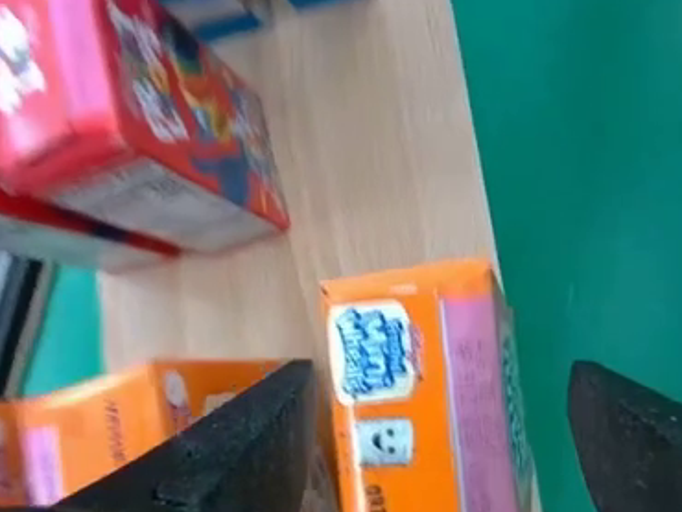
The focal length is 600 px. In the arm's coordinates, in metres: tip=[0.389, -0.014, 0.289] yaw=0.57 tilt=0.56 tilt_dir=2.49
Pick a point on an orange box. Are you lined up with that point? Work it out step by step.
Orange box: pixel (421, 413)
Where the gripper would land: (457, 386)
Offset right in the picture ≈ -0.008 m
Offset up in the picture ≈ -0.005 m
Picture right, in the arm's axes = (cos(yaw), sin(yaw)) = (cos(0.57), sin(0.57)) = (0.842, 0.540)
Picture up, in the arm's axes = (-sin(yaw), cos(yaw)) = (-0.540, 0.842)
Move = offset right × picture right + offset up × picture up = -0.008 × (0.842, 0.540) + (-0.005) × (-0.540, 0.842) = (-0.004, -0.009) m
Goal = tip + move = (0.389, -0.014) + (-0.004, -0.009) = (0.385, -0.023) m
Length of the move = √((-0.004)² + (-0.009)²) = 0.010 m
Lined up (within 0.02 m)? 0.010 < 0.02, so yes
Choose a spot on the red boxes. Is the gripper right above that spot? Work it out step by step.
Red boxes: pixel (70, 111)
Where the gripper would land: (457, 386)
Offset right in the picture ≈ -0.105 m
Offset up in the picture ≈ 0.076 m
Picture right, in the arm's axes = (cos(yaw), sin(yaw)) = (cos(0.57), sin(0.57)) = (0.842, 0.540)
Picture up, in the arm's axes = (-sin(yaw), cos(yaw)) = (-0.540, 0.842)
Move = offset right × picture right + offset up × picture up = -0.105 × (0.842, 0.540) + 0.076 × (-0.540, 0.842) = (-0.129, 0.007) m
Goal = tip + move = (0.389, -0.014) + (-0.129, 0.007) = (0.260, -0.007) m
Length of the move = √((-0.129)² + 0.007²) = 0.129 m
Lined up (within 0.02 m)? 0.129 ≥ 0.02, so no
